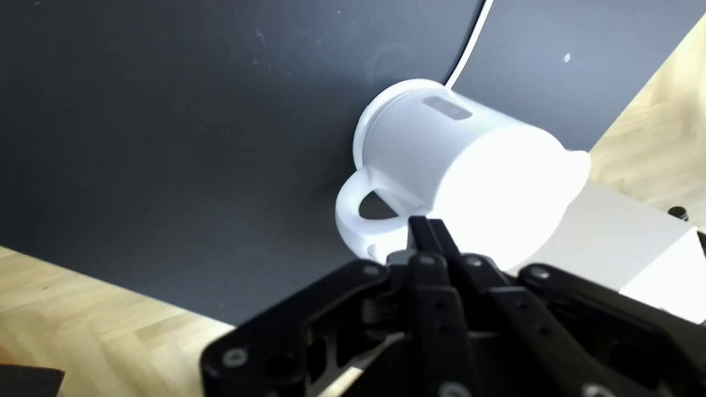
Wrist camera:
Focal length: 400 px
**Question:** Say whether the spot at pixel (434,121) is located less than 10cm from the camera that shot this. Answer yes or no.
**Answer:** no

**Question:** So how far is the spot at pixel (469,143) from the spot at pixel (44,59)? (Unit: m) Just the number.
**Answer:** 0.340

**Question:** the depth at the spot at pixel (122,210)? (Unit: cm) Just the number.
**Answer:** 39.2

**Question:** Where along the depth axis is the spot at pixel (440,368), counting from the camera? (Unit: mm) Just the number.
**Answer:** 74

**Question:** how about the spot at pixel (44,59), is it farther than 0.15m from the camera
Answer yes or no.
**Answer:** yes

